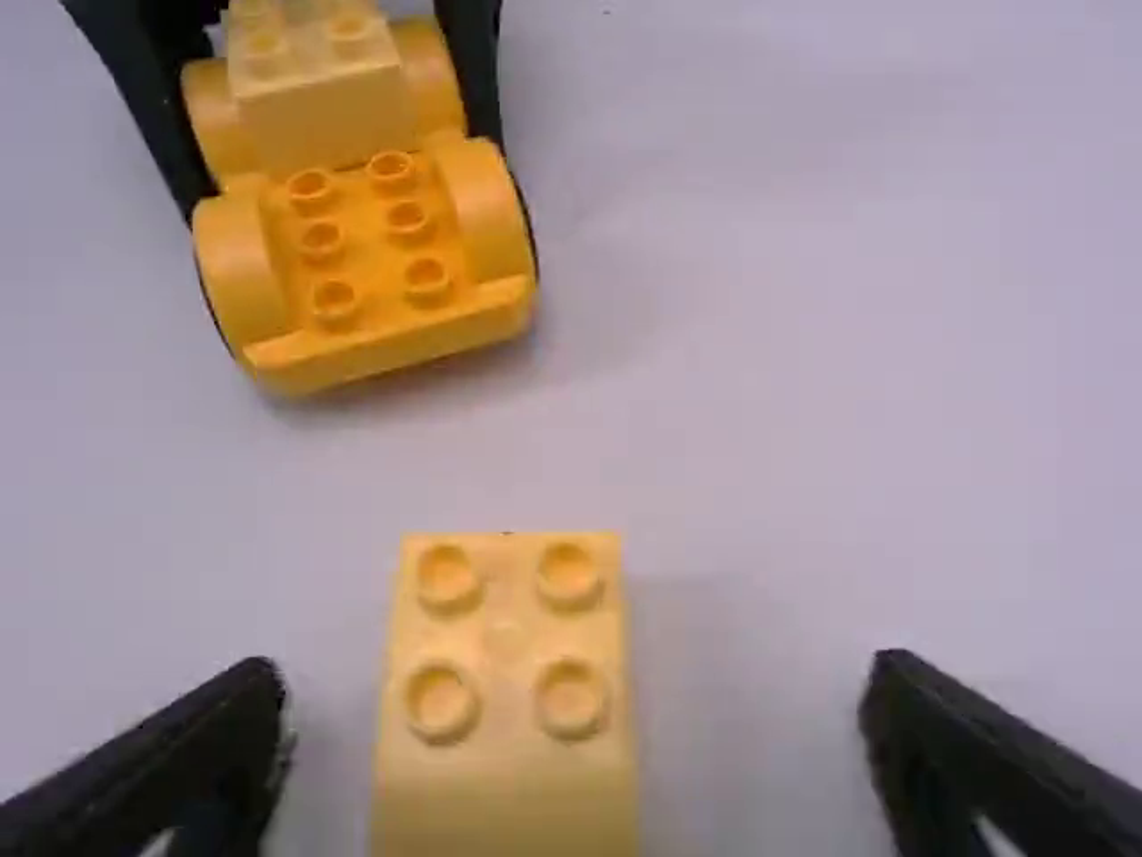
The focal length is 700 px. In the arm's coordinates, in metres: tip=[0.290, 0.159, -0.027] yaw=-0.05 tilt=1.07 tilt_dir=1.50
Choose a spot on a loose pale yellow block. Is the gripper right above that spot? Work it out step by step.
Loose pale yellow block: at (504, 698)
Going straight down, the gripper lands at: (578, 693)
Error right in the image ≈ -0.009 m
Error up in the image ≈ -0.004 m
Image right, in the arm's axes = (cos(yaw), sin(yaw)) = (cos(-0.05), sin(-0.05)) = (0.999, -0.050)
Image up, in the arm's axes = (-sin(yaw), cos(yaw)) = (0.050, 0.999)
Move = error right · image right + error up · image up = -0.009 · (0.999, -0.050) + (-0.004) · (0.050, 0.999) = (-0.009, -0.004) m
Target = tip + move = (0.290, 0.159) + (-0.009, -0.004) = (0.281, 0.155) m
Distance to move = √((-0.009)² + (-0.004)²) = 0.010 m
Lined up (within 0.02 m)? 0.010 < 0.02, so yes
